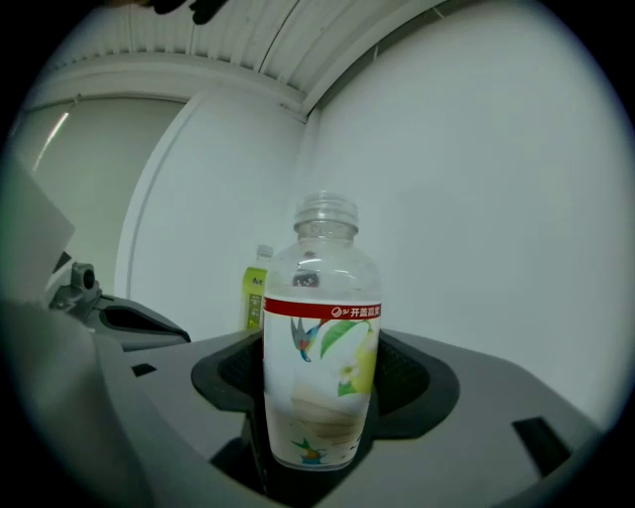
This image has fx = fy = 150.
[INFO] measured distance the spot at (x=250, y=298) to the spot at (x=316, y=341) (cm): 20
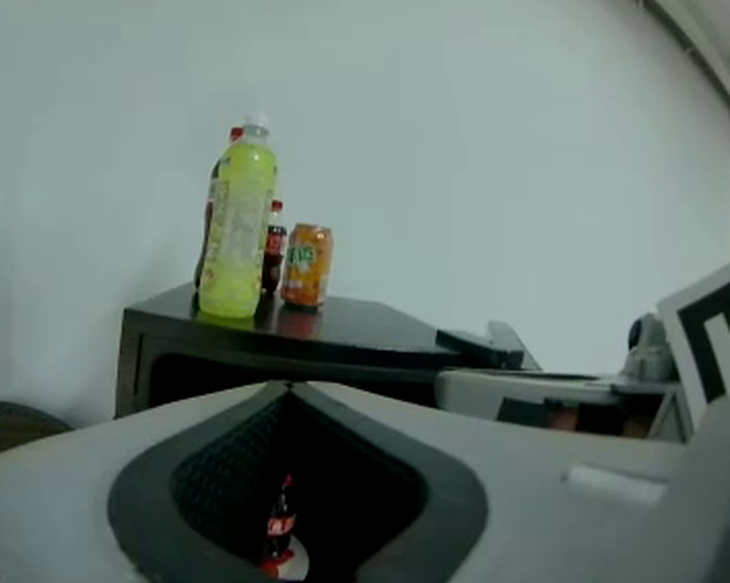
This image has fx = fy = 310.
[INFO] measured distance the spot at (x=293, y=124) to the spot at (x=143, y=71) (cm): 38
